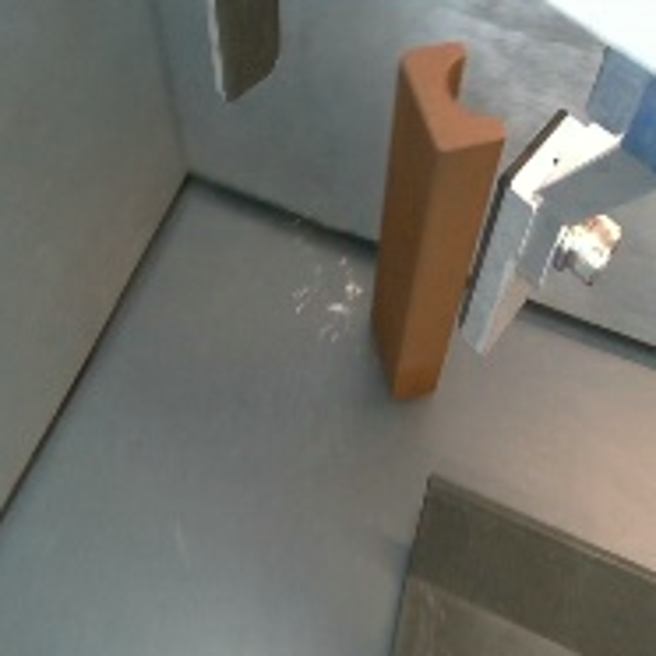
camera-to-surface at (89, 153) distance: 33.6 centimeters.
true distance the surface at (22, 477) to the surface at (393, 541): 20.4 centimeters.
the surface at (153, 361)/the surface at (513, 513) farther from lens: The surface at (153, 361).
